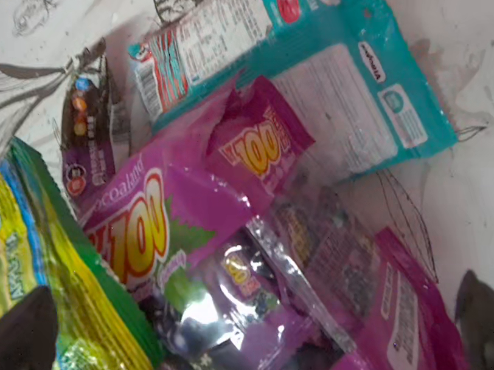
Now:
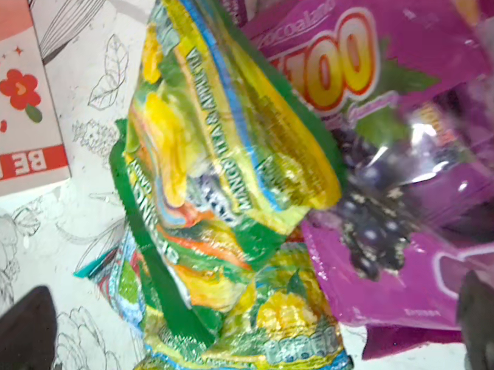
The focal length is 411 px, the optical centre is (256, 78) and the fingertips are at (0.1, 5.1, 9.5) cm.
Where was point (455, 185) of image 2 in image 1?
[271, 337]
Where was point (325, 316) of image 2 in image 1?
out of view
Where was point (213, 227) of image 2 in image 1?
out of view
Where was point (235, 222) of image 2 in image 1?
out of view
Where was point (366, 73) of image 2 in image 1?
[163, 234]
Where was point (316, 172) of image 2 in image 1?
[120, 352]
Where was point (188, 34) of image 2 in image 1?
[10, 217]
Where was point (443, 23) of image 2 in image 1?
[214, 175]
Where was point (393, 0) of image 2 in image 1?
[175, 160]
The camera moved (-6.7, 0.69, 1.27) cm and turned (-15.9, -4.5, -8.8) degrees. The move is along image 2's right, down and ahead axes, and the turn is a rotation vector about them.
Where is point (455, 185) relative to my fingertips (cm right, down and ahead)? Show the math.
Same point in image 1: (271, 337)
Lens distortion: small
Without the rotation = (271, 337) rotated by (15.9, 4.5, 8.8) degrees = (273, 201)
Disparity in x = 273 − 455 = -182 px
Pixels from centre = 273 − 256 = 17 px
Depth = (focal length × move right − pixels from centre × move ahead) ÷ disparity = (411 × (-6.7) − 17 × 1.27) ÷ (-182) = (-2753.7 − 21.59) ÷ (-182) = -2775.29 ÷ (-182) = 15.2 cm
Right of the camera ≈ 7.4 cm
Down from the camera ≈ 3.7 cm
Offset = (right, down, depth) − fingertips = (7.4, 3.7, 15.2) − (0.1, 5.1, 9.5) = (7.3, -1.4, 5.7) cm
Between the fingers? no
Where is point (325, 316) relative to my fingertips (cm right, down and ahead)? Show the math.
Same point in image 1: out of view, so can't triangulate
Depth ≈ 22.3 cm
Right of the camera ≈ 3.8 cm
Down from the camera ≈ 12.1 cm
Offset = (right, down, depth) − fingertips = (3.8, 12.1, 22.3) − (0.1, 5.1, 9.5) = (3.7, 7.0, 12.8) cm
Between the fingers? no
